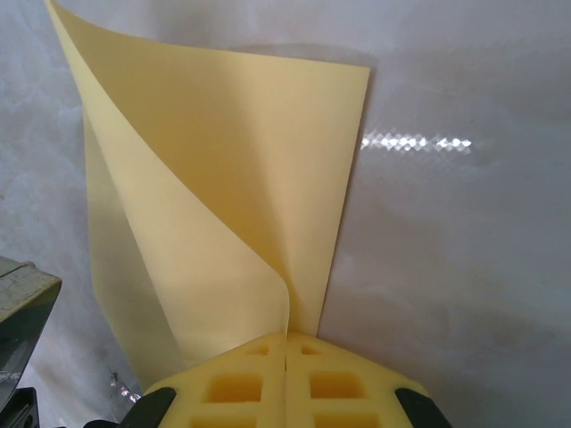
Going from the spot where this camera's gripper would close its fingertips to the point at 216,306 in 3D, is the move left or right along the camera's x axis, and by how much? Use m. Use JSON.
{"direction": "left", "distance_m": 0.020}

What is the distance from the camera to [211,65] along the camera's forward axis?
0.081 meters

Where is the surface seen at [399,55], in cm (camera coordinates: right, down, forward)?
(2.1, -3.0, 6.5)

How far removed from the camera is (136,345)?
0.130 meters

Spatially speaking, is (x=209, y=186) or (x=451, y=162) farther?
(x=209, y=186)

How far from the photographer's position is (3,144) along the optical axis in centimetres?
15.7

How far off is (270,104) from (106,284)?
0.098m

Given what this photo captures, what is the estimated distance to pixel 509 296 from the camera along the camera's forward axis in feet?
0.211

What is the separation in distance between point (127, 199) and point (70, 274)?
0.263ft

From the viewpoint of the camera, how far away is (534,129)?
5.7 cm

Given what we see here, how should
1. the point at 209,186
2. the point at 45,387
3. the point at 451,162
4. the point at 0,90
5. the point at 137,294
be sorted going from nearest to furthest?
the point at 451,162, the point at 209,186, the point at 137,294, the point at 0,90, the point at 45,387

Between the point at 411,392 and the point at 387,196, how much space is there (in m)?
0.037

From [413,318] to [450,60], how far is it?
0.051 meters

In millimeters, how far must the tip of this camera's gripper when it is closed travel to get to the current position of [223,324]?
19

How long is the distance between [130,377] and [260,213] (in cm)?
10.9

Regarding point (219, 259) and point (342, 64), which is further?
point (219, 259)

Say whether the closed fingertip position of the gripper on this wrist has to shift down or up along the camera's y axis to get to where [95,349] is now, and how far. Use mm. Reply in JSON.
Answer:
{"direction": "down", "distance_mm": 24}

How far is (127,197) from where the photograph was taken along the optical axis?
0.096 metres

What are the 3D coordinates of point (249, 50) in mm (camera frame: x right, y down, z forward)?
(-8, -39, 81)

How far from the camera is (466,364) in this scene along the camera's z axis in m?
0.071

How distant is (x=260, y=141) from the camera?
78mm

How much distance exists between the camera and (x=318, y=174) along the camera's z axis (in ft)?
0.245

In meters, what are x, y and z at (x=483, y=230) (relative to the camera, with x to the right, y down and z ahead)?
(0.036, 0.002, 0.064)

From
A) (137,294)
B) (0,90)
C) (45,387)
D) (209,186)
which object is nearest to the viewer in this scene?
(209,186)

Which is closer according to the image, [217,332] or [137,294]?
[217,332]

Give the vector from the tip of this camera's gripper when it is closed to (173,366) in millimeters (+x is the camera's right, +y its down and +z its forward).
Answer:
(-39, 15, 26)

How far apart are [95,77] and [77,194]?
66 mm
